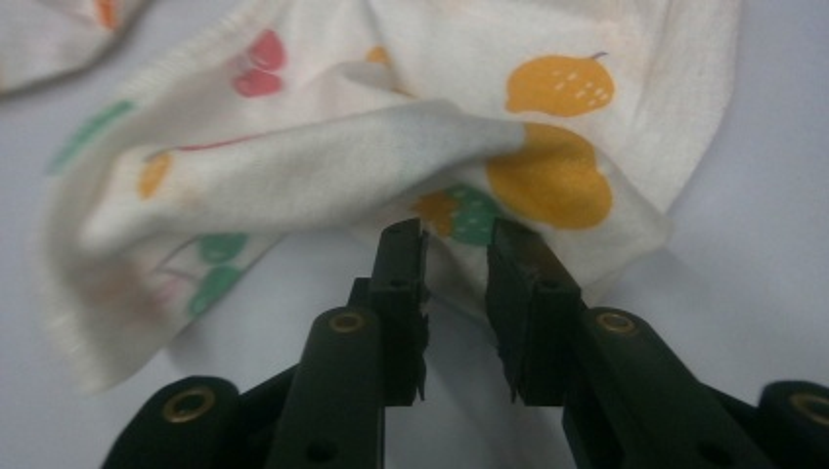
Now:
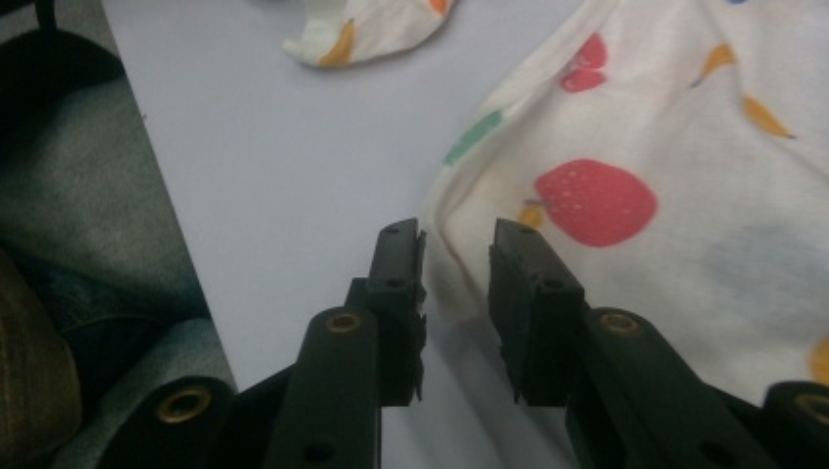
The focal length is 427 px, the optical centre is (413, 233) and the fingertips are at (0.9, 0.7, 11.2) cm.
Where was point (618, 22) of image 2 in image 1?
[296, 21]
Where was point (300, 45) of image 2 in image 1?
out of view
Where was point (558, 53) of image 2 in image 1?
[219, 46]
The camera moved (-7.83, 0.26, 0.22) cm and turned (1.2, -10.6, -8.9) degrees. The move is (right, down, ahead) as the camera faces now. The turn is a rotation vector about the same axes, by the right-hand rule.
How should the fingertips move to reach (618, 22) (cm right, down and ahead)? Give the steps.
Match in image 1: (296, 21)
Lens distortion: small
Corrected for the turn = (296, 21) rotated by (-1.2, 10.6, 8.9) degrees = (410, 28)
Parallax in x = 410 - 618 = -208 px
Pixels from centre = 410 - 413 = -3 px
Depth = (focal length · move right - pixels from centre · move ahead) / parallax = (427 · (-7.83) - (-3) · 0.22) / (-208) = (-3343.41 - (-0.66)) / (-208) = -3342.75 / (-208) = 16.1 cm
Right of the camera ≈ 7.8 cm
Down from the camera ≈ -8.1 cm
Offset = (right, down, depth) - fingertips = (7.8, -8.1, 16.1) - (0.9, 0.7, 11.2) = (6.9, -8.8, 4.9) cm
Between the fingers? no
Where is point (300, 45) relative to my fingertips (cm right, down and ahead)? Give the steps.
Match in image 1: out of view, so can't triangulate
Depth ≈ 16.8 cm
Right of the camera = (x - centre x) · depth / focal length = (300 - 413) · 16.8 / 427 = -4.4 cm
Down from the camera = (y - centre y) · depth / focal length = (45 - 233) · 16.8 / 427 = -7.4 cm
Offset = (right, down, depth) - fingertips = (-4.4, -7.4, 16.8) - (0.9, 0.7, 11.2) = (-5.3, -8.1, 5.6) cm
Between the fingers? no
